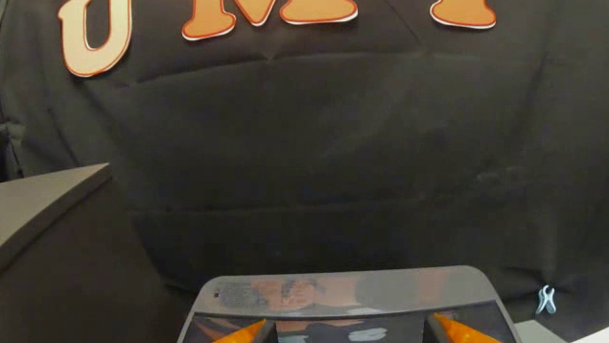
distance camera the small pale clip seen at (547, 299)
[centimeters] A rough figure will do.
80 centimetres.
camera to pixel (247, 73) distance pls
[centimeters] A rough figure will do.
62 centimetres.
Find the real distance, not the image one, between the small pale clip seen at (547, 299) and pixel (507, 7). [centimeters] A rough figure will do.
115 centimetres.
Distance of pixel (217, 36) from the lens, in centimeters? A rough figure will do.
59 centimetres.
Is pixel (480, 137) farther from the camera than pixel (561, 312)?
Nope.
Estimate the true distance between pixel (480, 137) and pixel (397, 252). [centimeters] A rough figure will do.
39 centimetres.
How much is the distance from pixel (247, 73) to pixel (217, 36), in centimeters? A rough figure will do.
13 centimetres.
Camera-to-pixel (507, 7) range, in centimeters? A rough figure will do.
50 centimetres.
